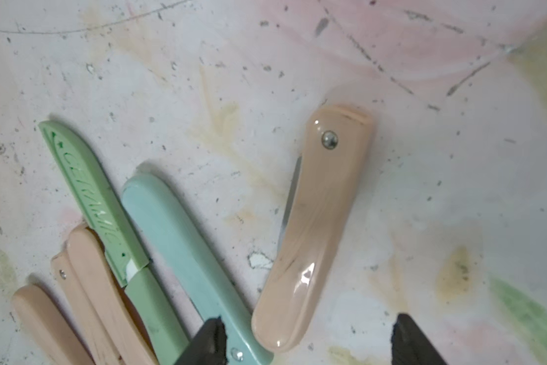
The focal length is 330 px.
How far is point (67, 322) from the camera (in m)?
0.202
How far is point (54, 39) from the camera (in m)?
0.157
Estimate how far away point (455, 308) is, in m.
0.117
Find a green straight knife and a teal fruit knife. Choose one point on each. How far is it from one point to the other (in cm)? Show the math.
Green straight knife: at (80, 167), depth: about 16.1 cm
Teal fruit knife: at (153, 206), depth: about 14.4 cm
Difference in the image plane: about 4.5 cm
Depth difference = 16.1 - 14.4 = 1.7 cm
Total distance = sqrt(difference in the image plane^2 + depth difference^2) = sqrt(4.5^2 + 1.7^2) = 4.8 cm
